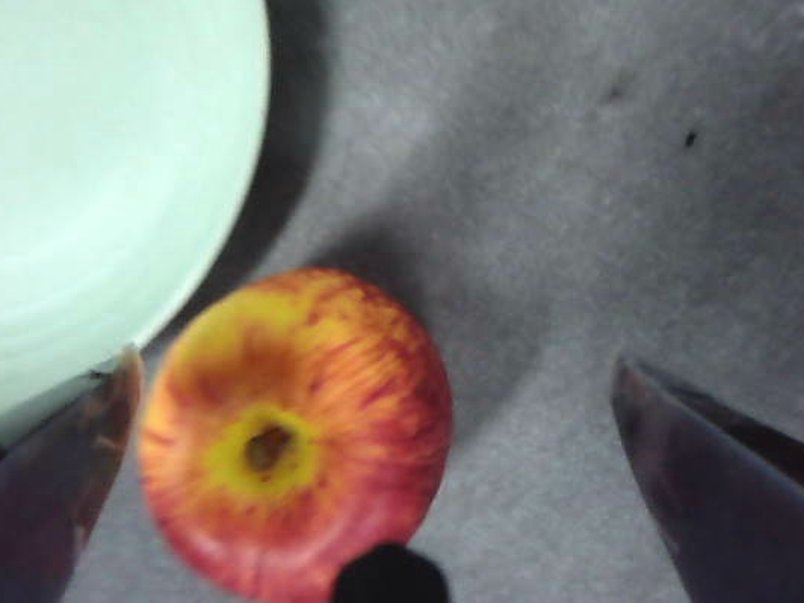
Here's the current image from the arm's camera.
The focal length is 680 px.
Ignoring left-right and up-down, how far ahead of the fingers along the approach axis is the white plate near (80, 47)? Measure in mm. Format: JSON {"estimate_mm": 97}
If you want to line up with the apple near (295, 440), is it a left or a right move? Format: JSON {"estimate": "left"}
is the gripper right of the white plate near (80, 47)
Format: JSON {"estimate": true}
